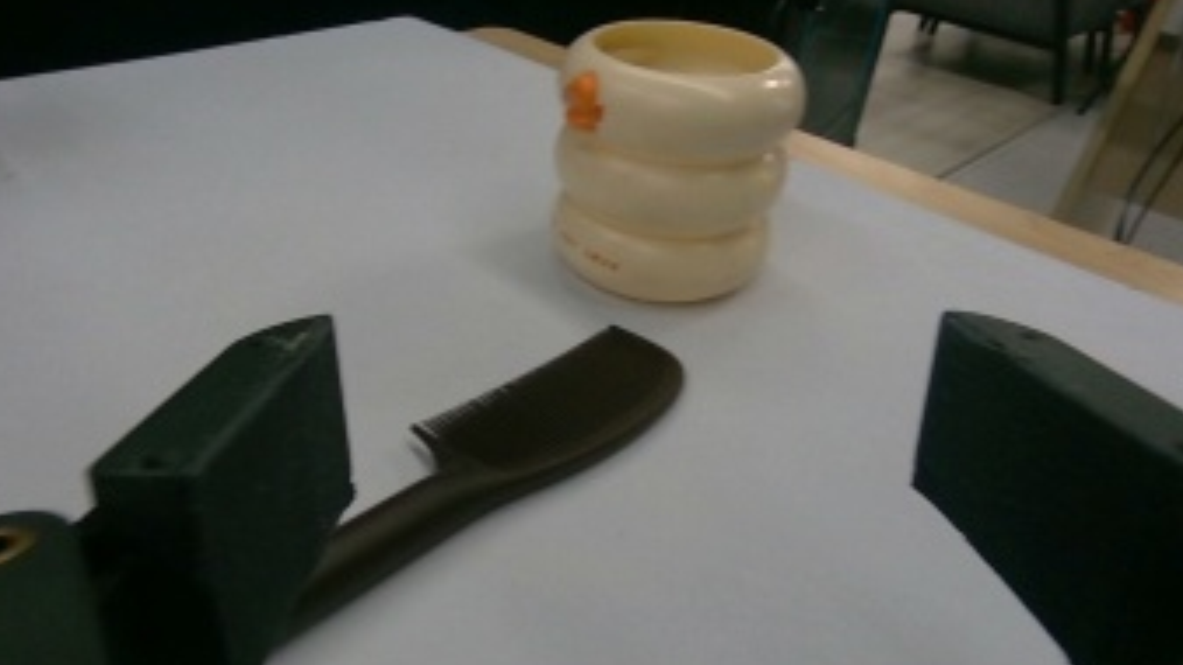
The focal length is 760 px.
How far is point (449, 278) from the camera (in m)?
0.347
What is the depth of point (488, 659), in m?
0.202
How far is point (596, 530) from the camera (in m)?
0.238
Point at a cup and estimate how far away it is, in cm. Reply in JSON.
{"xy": [680, 89], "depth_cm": 27.8}
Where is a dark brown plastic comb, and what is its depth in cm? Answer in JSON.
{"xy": [558, 418], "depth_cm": 26.8}
